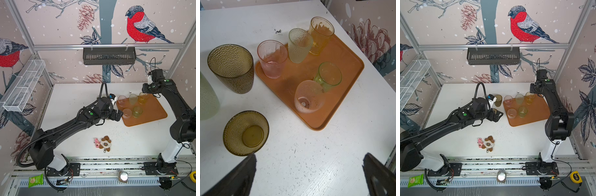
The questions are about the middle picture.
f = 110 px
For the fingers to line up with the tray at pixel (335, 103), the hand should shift 0.09 m right.
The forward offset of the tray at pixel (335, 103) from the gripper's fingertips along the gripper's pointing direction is 0.26 m.
